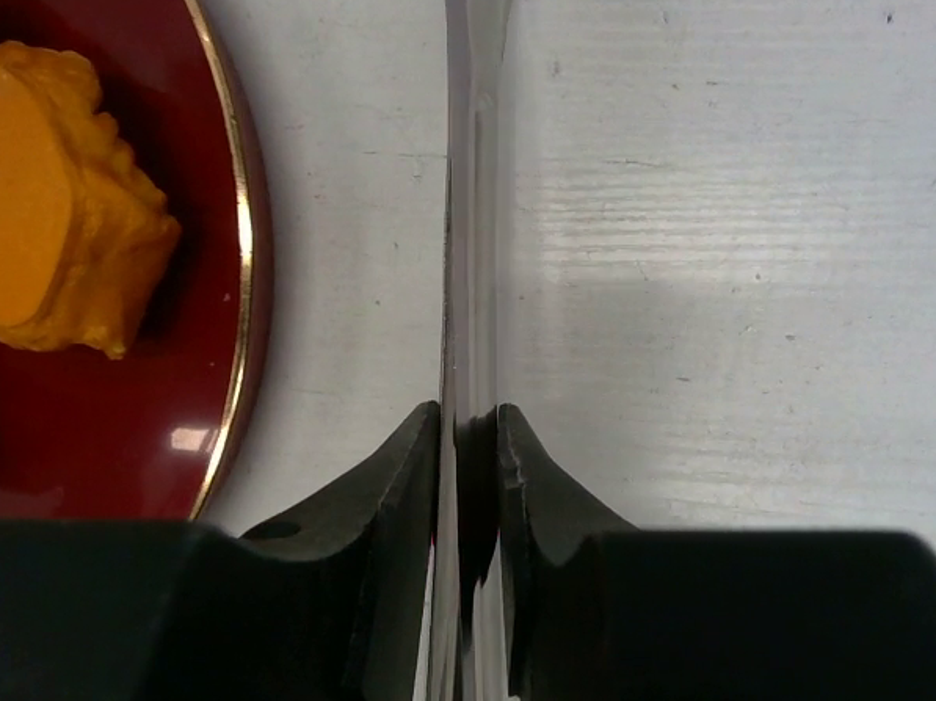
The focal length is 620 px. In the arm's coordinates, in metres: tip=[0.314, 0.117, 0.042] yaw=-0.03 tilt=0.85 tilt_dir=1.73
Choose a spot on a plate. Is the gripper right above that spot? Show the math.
Plate: pixel (97, 438)
Going straight down, the gripper lands at: (486, 409)
Offset right in the image ≈ -0.134 m
Offset up in the image ≈ -0.016 m
Image right, in the arm's axes = (cos(yaw), sin(yaw)) = (cos(-0.03), sin(-0.03)) = (1.000, -0.030)
Image up, in the arm's axes = (-sin(yaw), cos(yaw)) = (0.030, 1.000)
Move = offset right × image right + offset up × image up = -0.134 × (1.000, -0.030) + (-0.016) × (0.030, 1.000) = (-0.134, -0.012) m
New position = tip + move = (0.314, 0.117) + (-0.134, -0.012) = (0.180, 0.105) m
Length of the move = √((-0.134)² + (-0.012)²) = 0.135 m
Lined up (within 0.02 m)? 0.135 ≥ 0.02, so no
